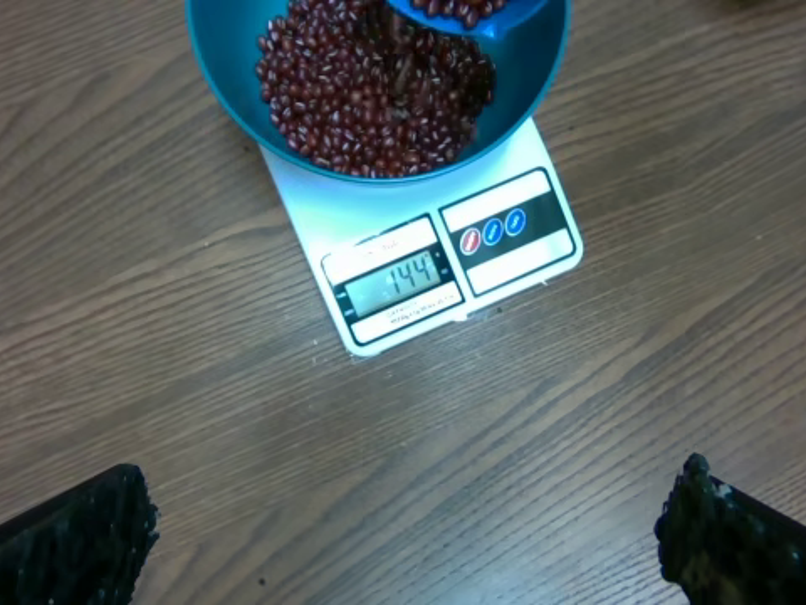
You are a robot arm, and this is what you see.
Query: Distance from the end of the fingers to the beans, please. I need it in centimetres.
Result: 23.3 centimetres
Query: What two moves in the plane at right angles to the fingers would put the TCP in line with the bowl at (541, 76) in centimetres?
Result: right 5.8 centimetres / up 5.6 centimetres
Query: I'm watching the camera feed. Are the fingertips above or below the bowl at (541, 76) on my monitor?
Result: below
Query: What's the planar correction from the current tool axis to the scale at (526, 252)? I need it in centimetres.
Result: right 6.4 centimetres / down 4.2 centimetres
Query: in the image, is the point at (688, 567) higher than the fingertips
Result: no
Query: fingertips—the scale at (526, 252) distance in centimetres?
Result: 24.4 centimetres
